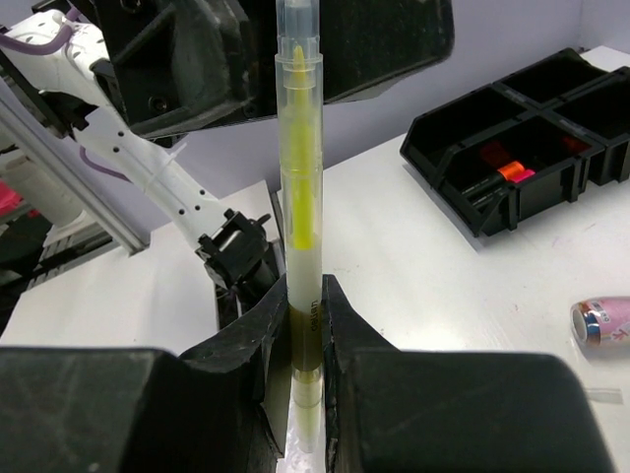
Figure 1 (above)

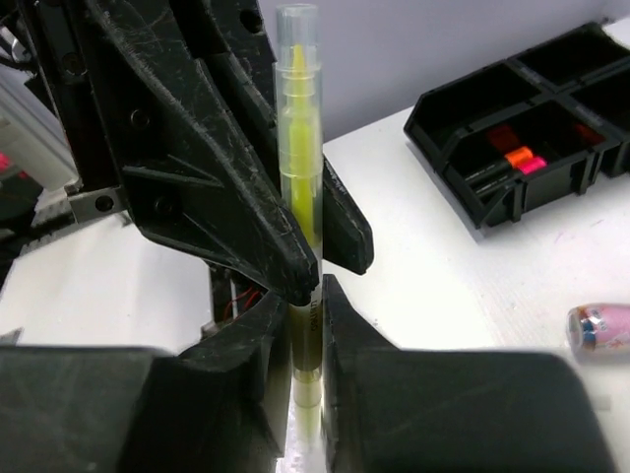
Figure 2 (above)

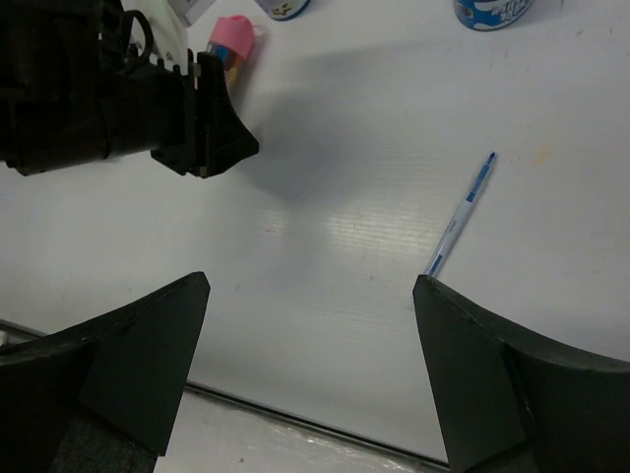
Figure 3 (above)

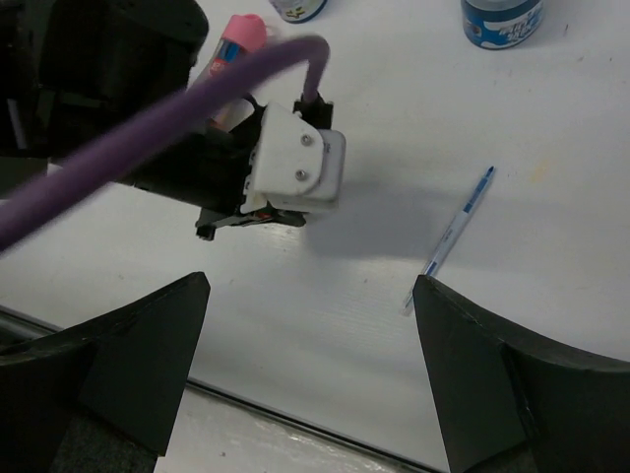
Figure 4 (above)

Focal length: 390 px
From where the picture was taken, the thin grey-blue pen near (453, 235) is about 32.3 centimeters away.
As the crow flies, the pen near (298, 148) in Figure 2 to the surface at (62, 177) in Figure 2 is 110.5 centimeters.
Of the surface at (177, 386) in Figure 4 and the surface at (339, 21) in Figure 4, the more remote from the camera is the surface at (339, 21) in Figure 4.
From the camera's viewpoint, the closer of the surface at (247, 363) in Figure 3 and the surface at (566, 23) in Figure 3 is the surface at (566, 23) in Figure 3.
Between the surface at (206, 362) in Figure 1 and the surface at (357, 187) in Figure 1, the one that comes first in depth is the surface at (206, 362) in Figure 1.
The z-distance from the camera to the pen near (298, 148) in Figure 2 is 8.8 centimeters.
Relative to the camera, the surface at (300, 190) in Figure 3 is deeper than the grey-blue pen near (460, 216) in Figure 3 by 6.8 centimeters.
